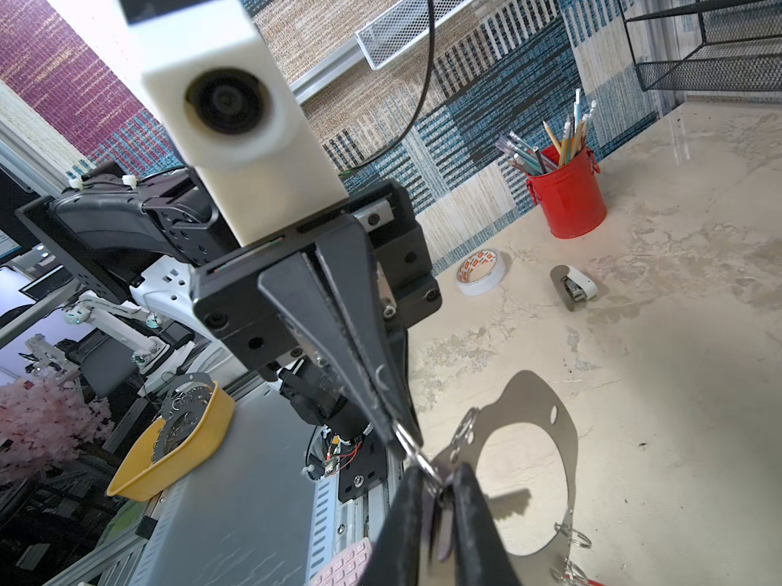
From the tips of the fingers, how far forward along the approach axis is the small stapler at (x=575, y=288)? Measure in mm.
334 millimetres.
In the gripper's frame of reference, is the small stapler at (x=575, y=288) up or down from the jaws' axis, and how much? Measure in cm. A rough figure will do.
Down 12 centimetres.
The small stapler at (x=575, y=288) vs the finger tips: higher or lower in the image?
Higher.
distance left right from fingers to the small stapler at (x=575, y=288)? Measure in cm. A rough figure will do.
Right 17 centimetres.
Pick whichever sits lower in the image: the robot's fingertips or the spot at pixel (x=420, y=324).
The robot's fingertips.
